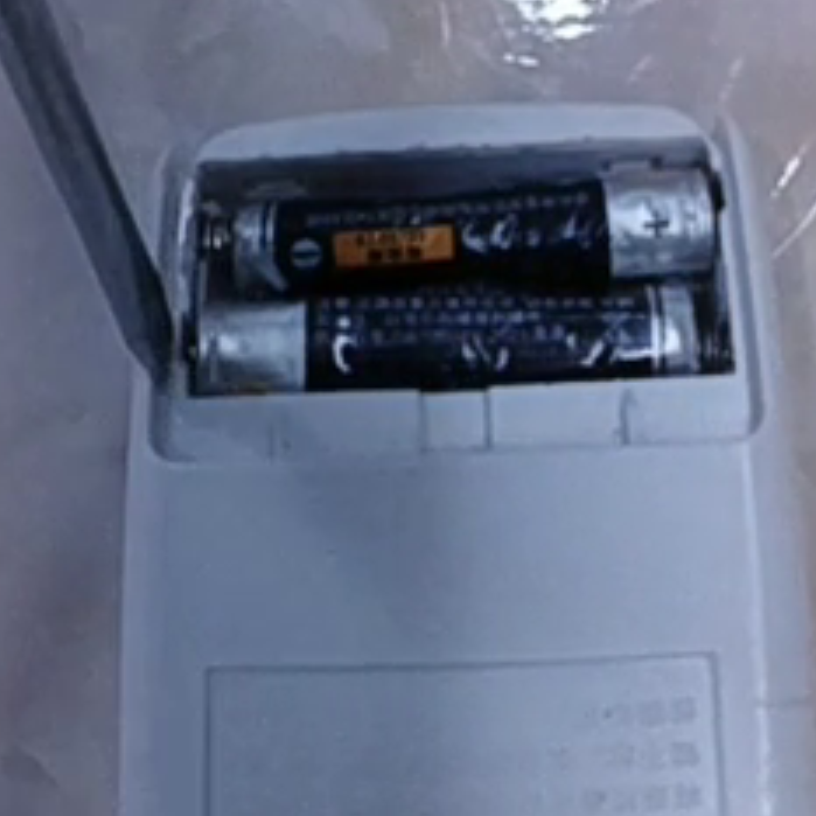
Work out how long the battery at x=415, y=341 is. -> 4.2 cm.
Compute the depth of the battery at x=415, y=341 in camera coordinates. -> 10.2 cm.
